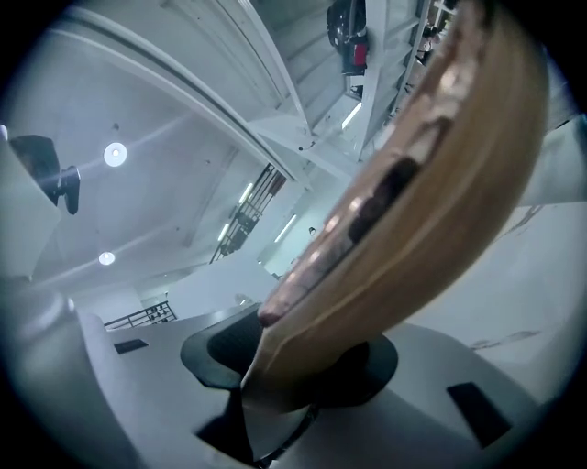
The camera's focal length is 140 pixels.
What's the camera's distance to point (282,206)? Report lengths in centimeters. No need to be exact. Point (282,206) sits about 423 cm away.
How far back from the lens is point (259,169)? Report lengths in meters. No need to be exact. I'd say 6.91 m.
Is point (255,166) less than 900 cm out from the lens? yes
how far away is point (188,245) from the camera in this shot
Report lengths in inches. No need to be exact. Roughly 240 in.
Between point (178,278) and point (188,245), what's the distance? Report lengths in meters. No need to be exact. Straight line: 1.73 m.
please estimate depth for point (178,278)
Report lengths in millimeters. Close to 5539 mm.
